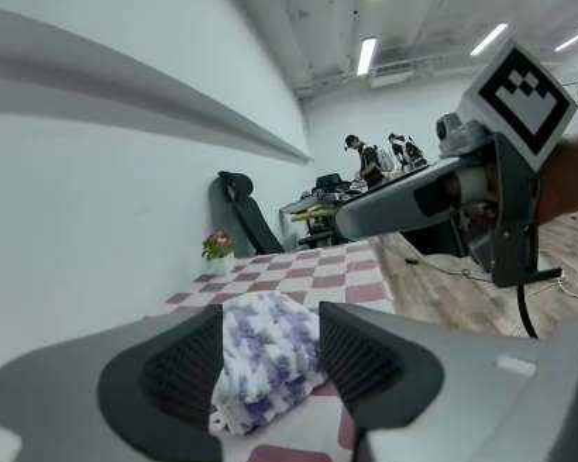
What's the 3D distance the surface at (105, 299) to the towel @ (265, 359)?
0.50 meters

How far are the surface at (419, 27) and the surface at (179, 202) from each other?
4.83 meters

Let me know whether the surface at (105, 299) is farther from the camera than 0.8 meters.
no

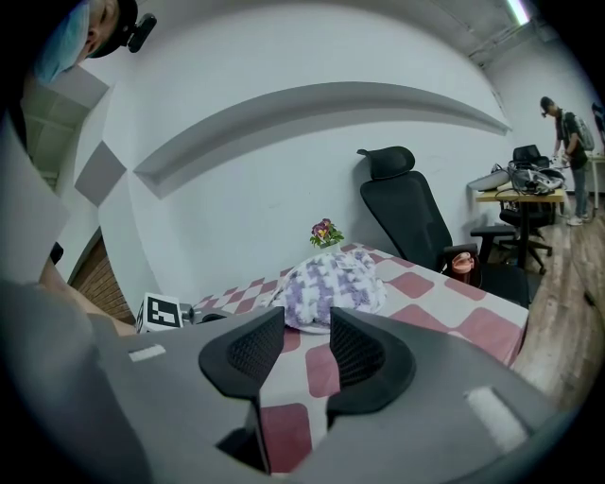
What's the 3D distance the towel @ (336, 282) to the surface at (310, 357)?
0.14 meters

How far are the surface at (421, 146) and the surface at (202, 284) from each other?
1.54 meters

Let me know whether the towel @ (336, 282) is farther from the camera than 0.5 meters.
no

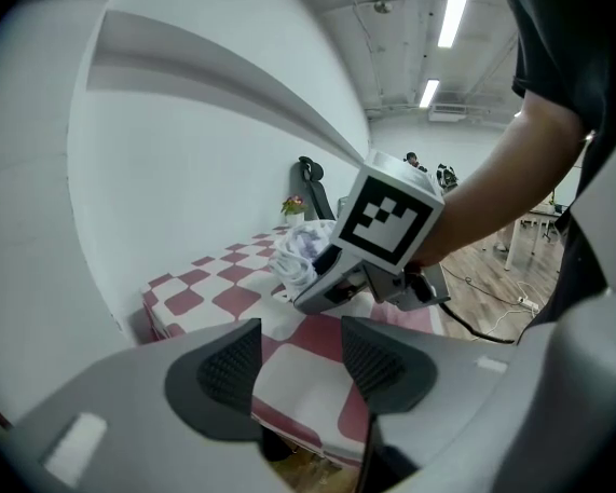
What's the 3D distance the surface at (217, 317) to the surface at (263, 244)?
0.37 meters

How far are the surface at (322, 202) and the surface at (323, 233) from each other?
0.82 meters

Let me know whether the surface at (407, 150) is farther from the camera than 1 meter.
yes

